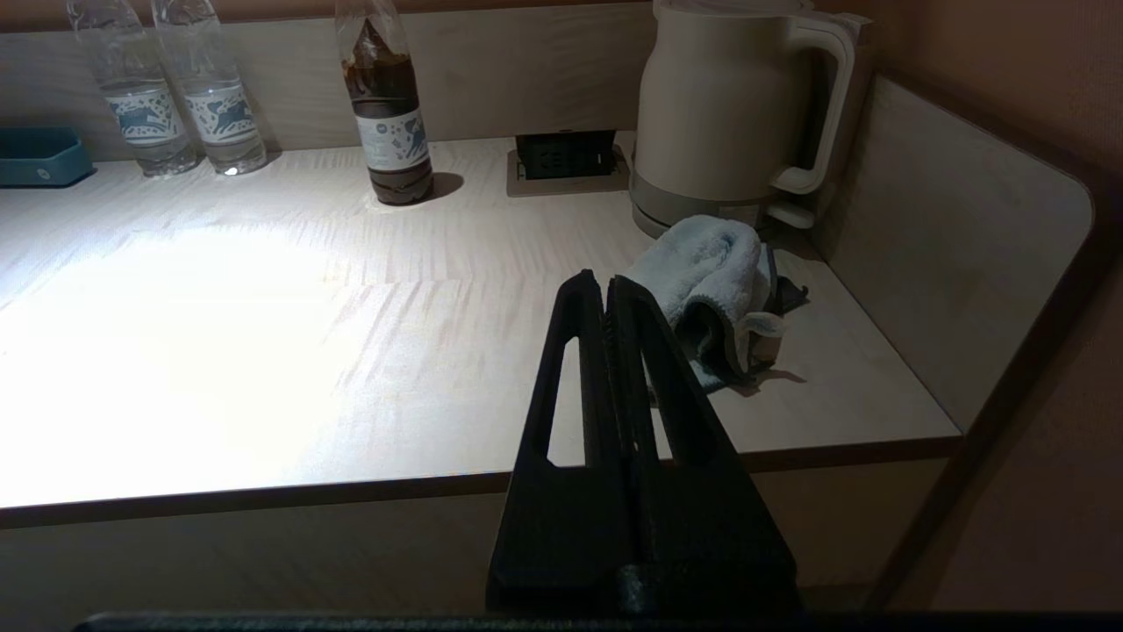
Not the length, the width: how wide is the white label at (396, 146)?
0.061m
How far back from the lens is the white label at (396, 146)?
0.549m
